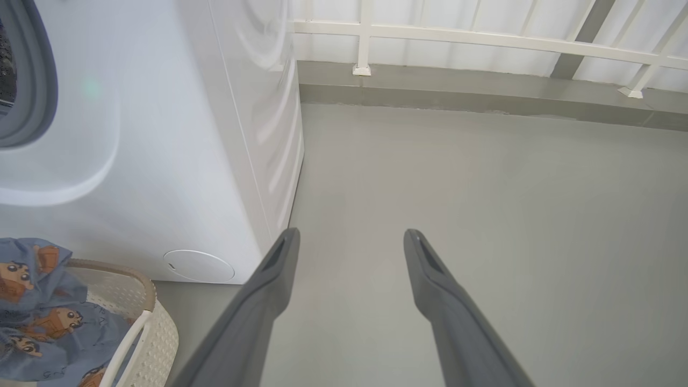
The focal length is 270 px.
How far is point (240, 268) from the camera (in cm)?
42.5
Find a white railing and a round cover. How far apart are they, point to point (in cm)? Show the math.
White railing: at (483, 37), depth ≈ 95.0 cm
Round cover: at (198, 265), depth ≈ 42.1 cm
Gap in the image plane ≈ 104.6 cm
Depth gap = 95.0 - 42.1 = 52.9 cm
Distance = √(gap in the image plane² + depth gap²) = √(104.6² + 52.9²) = 117.2 cm
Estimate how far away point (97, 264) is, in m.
0.366
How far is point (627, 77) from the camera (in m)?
1.052
